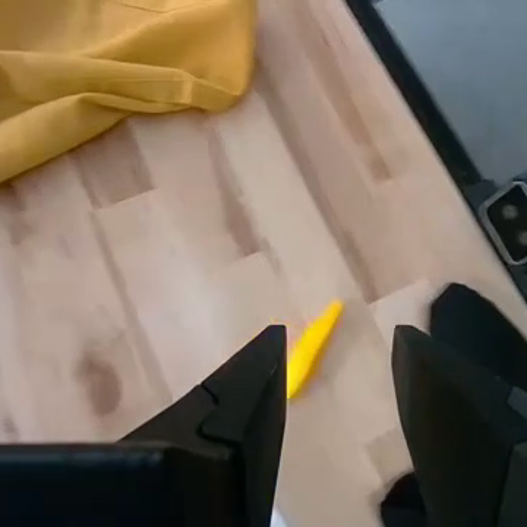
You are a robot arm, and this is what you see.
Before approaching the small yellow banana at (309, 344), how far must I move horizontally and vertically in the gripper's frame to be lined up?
Aligning the claw with the small yellow banana at (309, 344) in the tool frame takes 8 millimetres to the left and 75 millimetres down.
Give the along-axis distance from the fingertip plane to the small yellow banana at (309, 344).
The small yellow banana at (309, 344) is 137 millimetres ahead.
